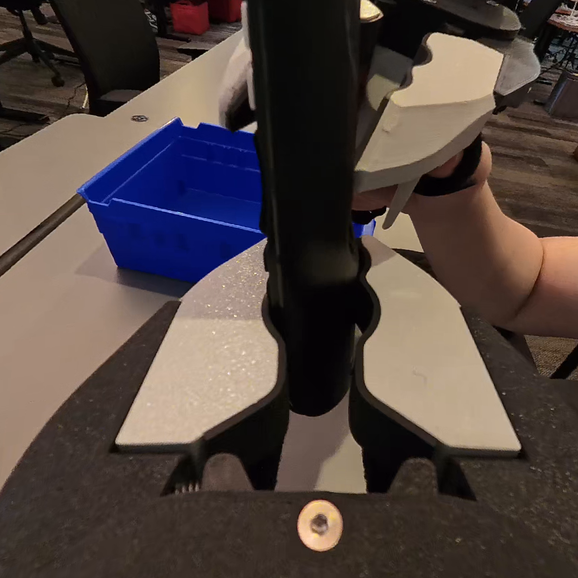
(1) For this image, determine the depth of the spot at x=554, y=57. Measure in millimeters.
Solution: 4304 mm
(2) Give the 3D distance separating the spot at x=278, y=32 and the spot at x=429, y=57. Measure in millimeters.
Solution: 73 mm
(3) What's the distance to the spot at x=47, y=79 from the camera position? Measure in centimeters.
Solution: 266 cm
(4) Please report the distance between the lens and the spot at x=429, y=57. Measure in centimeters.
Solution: 11 cm
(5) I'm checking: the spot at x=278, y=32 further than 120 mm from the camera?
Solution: no
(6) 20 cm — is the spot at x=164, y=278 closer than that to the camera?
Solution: no
